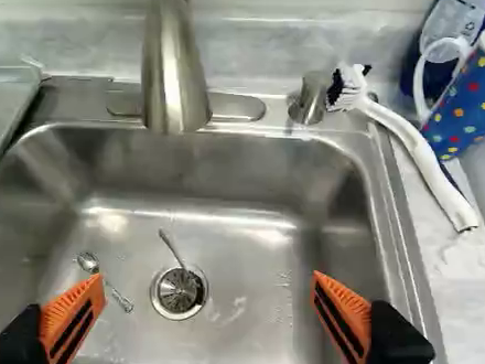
- will need to grip the drain, how wide is it
- 10.8 centimeters
- Tell me which of the white brush and the drain sits nearer to the lens.
- the white brush
